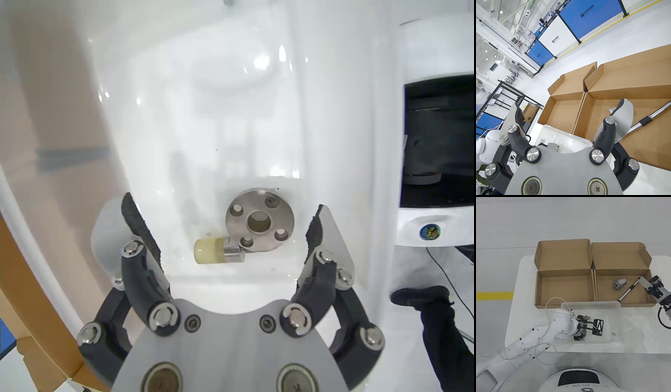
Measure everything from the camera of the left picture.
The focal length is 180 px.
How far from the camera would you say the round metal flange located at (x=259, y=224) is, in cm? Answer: Close to 14.9 centimeters.
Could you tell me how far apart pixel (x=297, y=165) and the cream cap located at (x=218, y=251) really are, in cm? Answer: Somewhere around 10.5 centimeters.
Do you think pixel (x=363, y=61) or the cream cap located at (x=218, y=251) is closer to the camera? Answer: Pixel (x=363, y=61) is the nearer one.
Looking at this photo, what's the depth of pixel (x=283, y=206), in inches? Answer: I'd estimate 5.6 inches.
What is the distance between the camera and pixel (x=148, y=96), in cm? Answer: 15.3 centimeters from the camera.
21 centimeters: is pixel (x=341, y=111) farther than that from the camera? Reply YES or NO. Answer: NO.
